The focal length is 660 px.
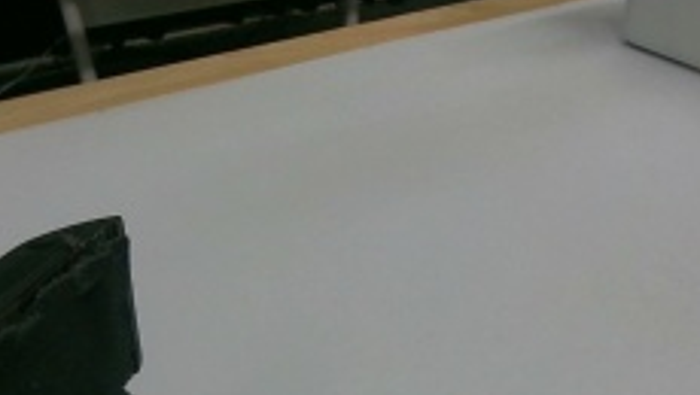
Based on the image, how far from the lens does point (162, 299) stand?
27.1 centimetres

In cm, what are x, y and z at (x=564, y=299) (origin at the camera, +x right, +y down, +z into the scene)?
(8.8, 4.2, 26.3)

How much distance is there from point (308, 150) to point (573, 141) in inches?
5.99

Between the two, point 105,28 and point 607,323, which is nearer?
point 607,323

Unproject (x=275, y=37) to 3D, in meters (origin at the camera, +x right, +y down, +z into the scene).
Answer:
(-0.239, -0.520, 2.194)

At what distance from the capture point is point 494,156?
361 millimetres

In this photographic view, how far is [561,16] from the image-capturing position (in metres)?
0.562

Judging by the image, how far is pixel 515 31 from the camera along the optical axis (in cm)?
53.0

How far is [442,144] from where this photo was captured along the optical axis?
37.6 cm

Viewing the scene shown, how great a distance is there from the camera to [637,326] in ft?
0.814

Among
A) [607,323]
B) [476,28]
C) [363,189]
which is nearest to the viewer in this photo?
[607,323]

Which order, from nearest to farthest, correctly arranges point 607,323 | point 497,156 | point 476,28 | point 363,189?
point 607,323
point 363,189
point 497,156
point 476,28

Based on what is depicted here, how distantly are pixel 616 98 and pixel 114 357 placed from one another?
0.405 metres

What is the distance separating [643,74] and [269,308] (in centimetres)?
33.4

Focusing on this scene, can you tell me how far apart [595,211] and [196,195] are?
0.648 ft

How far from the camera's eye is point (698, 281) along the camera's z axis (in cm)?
27.0

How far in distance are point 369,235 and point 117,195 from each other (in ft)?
0.429

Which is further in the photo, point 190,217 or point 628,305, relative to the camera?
point 190,217

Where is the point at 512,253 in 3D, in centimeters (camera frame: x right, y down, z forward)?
(7.3, 2.5, 28.9)

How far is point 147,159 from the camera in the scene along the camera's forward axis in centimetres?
36.7

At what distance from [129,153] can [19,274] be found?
31.2cm

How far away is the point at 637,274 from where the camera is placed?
0.274 metres

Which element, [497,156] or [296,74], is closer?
[497,156]
